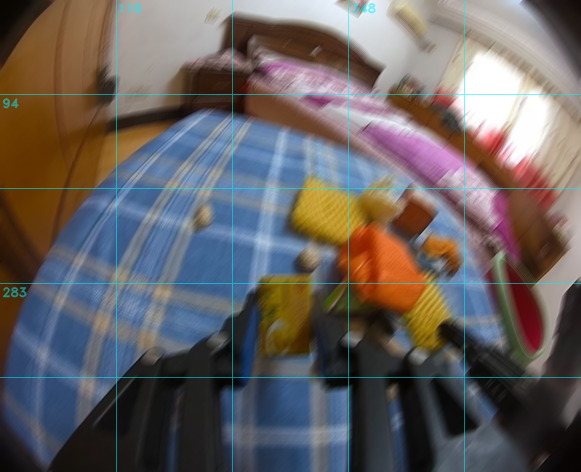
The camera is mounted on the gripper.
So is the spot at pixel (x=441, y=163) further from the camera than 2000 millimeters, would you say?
nope
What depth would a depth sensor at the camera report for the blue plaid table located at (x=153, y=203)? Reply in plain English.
Close to 184 millimeters.
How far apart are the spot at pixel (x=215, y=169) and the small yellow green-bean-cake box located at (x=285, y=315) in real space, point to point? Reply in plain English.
That's roughly 202 millimeters.
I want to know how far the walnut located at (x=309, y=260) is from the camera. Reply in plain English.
The depth is 182 millimeters.
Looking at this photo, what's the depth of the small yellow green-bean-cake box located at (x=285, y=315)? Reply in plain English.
It's roughly 105 millimeters from the lens.
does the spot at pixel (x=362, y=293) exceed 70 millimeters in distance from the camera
yep
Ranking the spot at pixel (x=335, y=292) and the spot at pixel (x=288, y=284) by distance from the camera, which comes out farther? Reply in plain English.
The spot at pixel (x=335, y=292) is deeper.
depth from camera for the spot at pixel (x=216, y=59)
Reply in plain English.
Close to 1157 millimeters.
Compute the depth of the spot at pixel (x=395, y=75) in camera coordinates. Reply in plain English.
It's about 2407 millimeters away.
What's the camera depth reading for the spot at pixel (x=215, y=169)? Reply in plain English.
It's about 244 millimeters away.
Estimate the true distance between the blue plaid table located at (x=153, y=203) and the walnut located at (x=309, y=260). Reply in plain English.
Around 155 millimeters, point to point.
